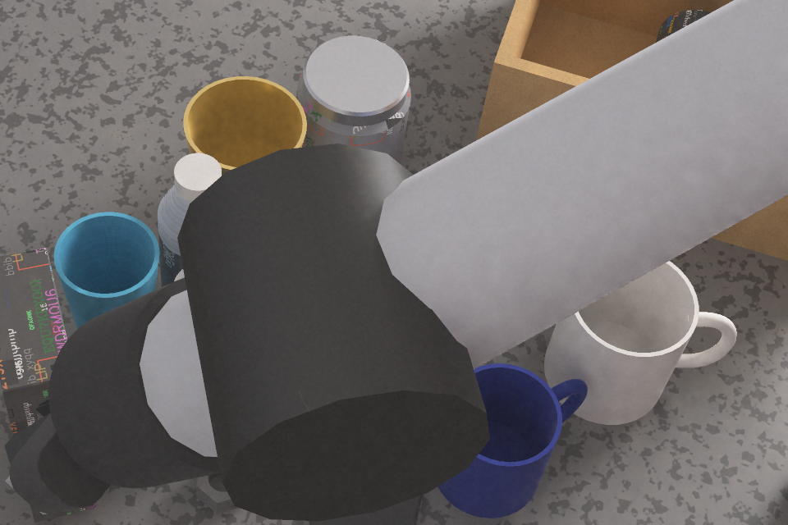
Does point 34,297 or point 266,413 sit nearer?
point 266,413

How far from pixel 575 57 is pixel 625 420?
34.0 cm

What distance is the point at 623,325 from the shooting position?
1062 mm

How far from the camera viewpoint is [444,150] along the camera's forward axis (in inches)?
45.01

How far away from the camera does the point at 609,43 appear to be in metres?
1.22

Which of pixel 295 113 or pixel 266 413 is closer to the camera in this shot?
pixel 266 413

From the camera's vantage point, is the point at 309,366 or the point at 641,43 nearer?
the point at 309,366

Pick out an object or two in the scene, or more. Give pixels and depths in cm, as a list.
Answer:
- jar (355, 95): 103.7 cm
- cup (105, 263): 98.9 cm

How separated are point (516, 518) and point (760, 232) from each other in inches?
11.91

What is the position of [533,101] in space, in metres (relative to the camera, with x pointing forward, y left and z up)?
(1.058, -0.102, 0.117)

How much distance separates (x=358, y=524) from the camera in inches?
37.38

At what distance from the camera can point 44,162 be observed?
109.8cm

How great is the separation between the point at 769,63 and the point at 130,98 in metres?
0.78

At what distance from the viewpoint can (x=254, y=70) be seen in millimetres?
1170

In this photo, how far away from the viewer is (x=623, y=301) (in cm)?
104.0

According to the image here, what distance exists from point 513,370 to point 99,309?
0.27 meters

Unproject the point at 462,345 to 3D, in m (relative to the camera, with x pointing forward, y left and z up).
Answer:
(0.427, -0.020, -0.024)

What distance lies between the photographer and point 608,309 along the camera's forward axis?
1051 mm
